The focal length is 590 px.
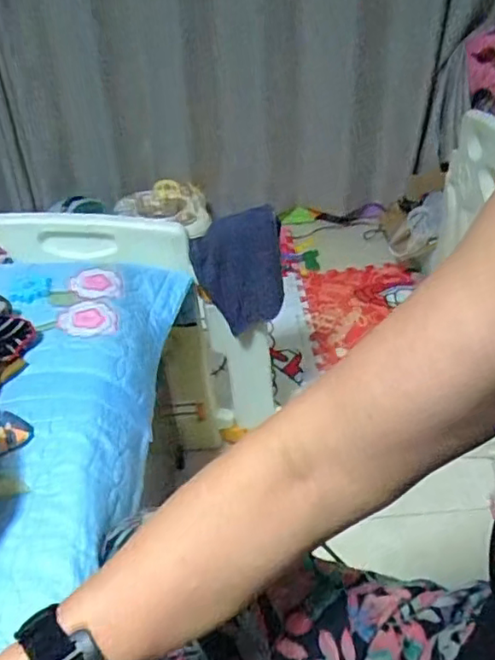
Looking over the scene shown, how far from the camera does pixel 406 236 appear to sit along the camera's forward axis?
170.9 centimetres

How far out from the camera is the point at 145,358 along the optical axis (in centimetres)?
85.6

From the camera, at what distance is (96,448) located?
0.683 metres

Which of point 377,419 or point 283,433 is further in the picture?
point 283,433

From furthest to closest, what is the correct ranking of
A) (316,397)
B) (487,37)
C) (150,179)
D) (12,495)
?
(150,179) > (487,37) > (12,495) > (316,397)

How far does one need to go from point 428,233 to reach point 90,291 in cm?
112.2

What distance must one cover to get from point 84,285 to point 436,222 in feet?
3.704

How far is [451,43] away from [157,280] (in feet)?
4.134

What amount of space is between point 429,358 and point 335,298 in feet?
4.852

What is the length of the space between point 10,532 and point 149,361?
33.1 centimetres

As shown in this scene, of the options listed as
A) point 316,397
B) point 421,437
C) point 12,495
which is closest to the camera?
point 421,437

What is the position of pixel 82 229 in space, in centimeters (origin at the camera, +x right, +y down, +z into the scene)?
(-28.5, -17.3, 102.8)

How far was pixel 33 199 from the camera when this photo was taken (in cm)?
227.9

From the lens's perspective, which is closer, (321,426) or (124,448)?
(321,426)

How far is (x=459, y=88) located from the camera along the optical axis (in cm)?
181.4

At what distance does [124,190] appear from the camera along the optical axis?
86.98 inches

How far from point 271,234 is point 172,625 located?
0.826 metres

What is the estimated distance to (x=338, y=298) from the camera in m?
1.747

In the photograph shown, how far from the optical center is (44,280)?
920 millimetres

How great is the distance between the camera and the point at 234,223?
40.03 inches

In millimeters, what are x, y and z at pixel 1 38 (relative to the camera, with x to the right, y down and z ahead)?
(-537, -636, 1308)

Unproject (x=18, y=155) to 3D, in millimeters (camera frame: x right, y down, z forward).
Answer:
(-757, -576, 1972)

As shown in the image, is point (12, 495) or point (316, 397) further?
point (12, 495)
